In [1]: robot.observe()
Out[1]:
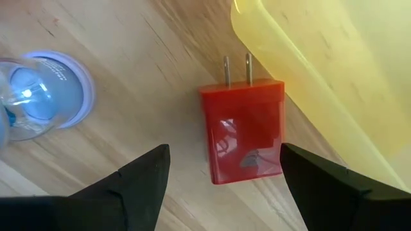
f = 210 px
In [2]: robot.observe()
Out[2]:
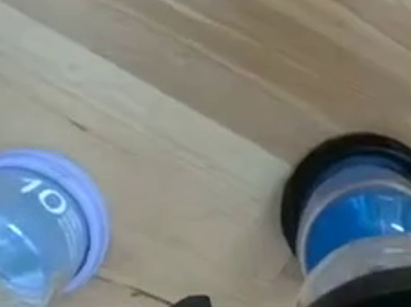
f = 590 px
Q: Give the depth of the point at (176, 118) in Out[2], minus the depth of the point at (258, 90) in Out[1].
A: 67 millimeters
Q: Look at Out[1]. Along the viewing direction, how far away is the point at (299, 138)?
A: Approx. 153 millimeters
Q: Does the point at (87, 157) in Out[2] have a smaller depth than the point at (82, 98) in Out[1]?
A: No
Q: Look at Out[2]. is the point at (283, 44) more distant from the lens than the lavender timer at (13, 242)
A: Yes
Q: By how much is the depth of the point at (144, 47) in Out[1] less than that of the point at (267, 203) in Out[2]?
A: 55 millimeters
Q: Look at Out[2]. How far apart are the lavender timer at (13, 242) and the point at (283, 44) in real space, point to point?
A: Approx. 84 millimeters
